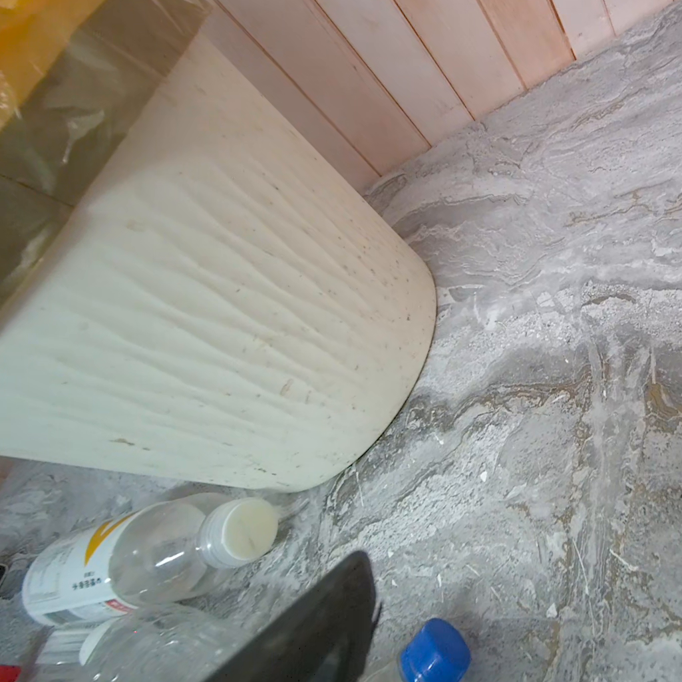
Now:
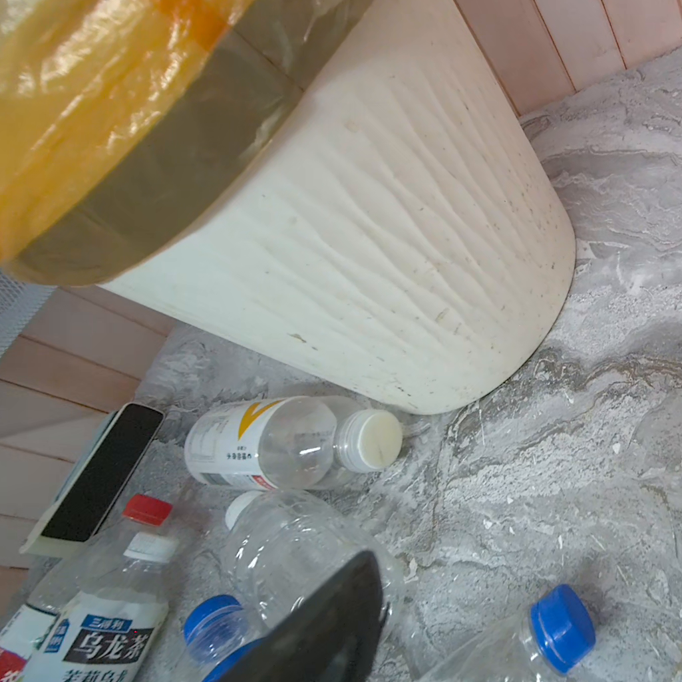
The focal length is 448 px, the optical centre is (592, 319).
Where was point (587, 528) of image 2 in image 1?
[463, 559]
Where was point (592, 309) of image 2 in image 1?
[455, 351]
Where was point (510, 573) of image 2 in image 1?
[394, 625]
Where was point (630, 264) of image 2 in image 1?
[485, 302]
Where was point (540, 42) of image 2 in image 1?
[385, 107]
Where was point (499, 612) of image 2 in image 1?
[386, 667]
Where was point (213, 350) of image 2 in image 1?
[67, 478]
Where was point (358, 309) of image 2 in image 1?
[187, 399]
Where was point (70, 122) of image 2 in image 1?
out of view
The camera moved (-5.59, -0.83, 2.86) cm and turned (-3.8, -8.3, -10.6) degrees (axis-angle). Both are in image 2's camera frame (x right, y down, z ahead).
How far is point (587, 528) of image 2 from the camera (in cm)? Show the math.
Same point in image 1: (463, 559)
Lens distortion: small, but non-square pixels can throw off triangulation
Depth ≈ 25.2 cm
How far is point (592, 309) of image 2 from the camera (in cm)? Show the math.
Same point in image 1: (455, 351)
Lens distortion: small
Corrected for the turn = (455, 351) rotated by (3.8, 8.3, 10.6) degrees = (522, 302)
Disparity in x = 522 - 592 = -70 px
Pixels from centre = 522 - 592 = -70 px
Depth = (focal length · move right - pixels from centre · move ahead) / disparity = (448 · (-5.59) - (-70) · 2.86) / (-70) = (-2504.32 - (-200.2)) / (-70) = -2304.12 / (-70) = 32.9 cm
